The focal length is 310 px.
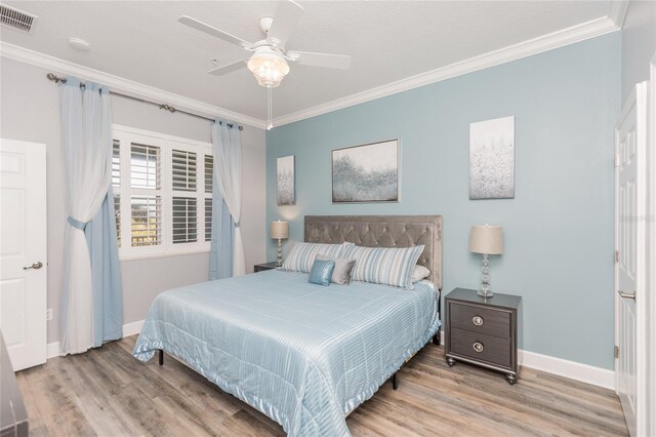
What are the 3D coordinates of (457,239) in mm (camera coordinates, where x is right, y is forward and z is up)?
(1348, 3268, -219)

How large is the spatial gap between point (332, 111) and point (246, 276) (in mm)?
2460

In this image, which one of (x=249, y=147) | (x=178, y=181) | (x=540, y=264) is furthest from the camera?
(x=249, y=147)

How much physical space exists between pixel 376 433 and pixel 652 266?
1.77 meters

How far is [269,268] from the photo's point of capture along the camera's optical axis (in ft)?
14.7

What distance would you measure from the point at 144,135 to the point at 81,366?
252 centimetres

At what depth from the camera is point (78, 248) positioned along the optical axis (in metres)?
3.16

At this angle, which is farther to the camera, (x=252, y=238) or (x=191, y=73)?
(x=252, y=238)

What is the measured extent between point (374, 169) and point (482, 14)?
73.2 inches

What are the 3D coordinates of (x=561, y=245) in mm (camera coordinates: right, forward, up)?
(2016, 2717, -235)

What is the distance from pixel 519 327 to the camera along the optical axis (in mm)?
2764

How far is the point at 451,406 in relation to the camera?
2.28 m

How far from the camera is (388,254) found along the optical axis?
322 cm

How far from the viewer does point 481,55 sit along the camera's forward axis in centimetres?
301

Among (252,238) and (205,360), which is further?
(252,238)

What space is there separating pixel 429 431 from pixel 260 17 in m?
3.15

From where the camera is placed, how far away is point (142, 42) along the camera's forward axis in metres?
2.77

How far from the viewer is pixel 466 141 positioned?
319 centimetres

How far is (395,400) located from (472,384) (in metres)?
0.72

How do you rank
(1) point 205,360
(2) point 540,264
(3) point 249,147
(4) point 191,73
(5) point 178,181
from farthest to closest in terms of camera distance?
(3) point 249,147, (5) point 178,181, (4) point 191,73, (2) point 540,264, (1) point 205,360

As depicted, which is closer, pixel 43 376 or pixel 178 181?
pixel 43 376

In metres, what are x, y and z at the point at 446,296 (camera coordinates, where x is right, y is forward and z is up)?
(1.11, 2.93, -0.73)

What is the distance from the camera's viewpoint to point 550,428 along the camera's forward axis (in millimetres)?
2047
